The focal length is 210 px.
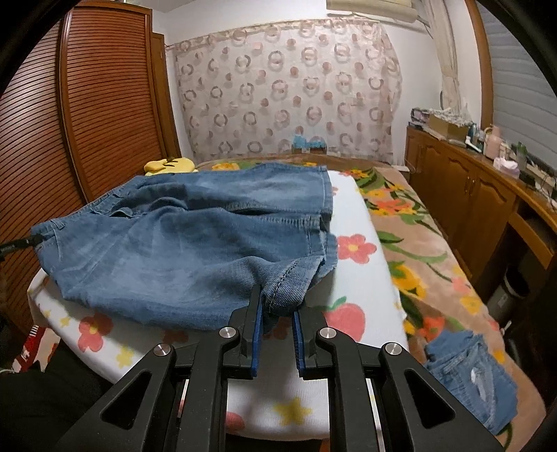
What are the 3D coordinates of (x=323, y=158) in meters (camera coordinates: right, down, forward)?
(0.321, -0.540, 1.380)

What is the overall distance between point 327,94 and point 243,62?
0.840 m

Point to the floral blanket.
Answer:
(417, 243)

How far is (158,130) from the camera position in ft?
3.677

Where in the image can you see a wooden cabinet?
[473,194]

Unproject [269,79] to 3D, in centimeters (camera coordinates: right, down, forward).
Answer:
(-6.6, -144.6, 158.0)

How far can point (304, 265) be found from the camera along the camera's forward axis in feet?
0.366

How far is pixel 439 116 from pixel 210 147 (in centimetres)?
218.6

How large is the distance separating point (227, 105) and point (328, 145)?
3.476 feet

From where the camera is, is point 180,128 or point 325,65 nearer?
point 325,65

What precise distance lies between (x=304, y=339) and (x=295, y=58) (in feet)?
6.966

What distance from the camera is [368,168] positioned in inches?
48.79

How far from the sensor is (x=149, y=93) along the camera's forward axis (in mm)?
953

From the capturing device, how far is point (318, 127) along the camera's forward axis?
5.982 feet

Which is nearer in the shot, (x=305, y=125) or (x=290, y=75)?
(x=290, y=75)

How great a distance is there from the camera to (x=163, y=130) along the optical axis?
115.7 centimetres

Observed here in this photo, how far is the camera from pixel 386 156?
1766 mm

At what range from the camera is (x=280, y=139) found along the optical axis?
6.411 feet

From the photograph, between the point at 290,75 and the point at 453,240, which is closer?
the point at 453,240

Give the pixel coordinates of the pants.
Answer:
[195, 243]
